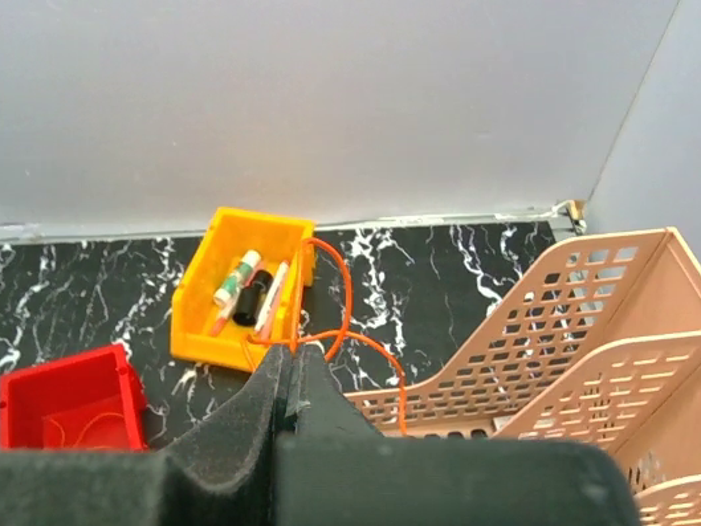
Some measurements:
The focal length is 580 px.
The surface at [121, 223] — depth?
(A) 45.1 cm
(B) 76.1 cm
B
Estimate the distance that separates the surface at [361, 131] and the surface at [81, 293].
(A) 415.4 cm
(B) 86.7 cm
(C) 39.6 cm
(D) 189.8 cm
C
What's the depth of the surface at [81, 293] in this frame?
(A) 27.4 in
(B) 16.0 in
A
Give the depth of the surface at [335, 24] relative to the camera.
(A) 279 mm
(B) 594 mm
B
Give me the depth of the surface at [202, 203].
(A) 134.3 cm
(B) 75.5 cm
B
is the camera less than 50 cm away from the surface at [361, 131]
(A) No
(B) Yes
A
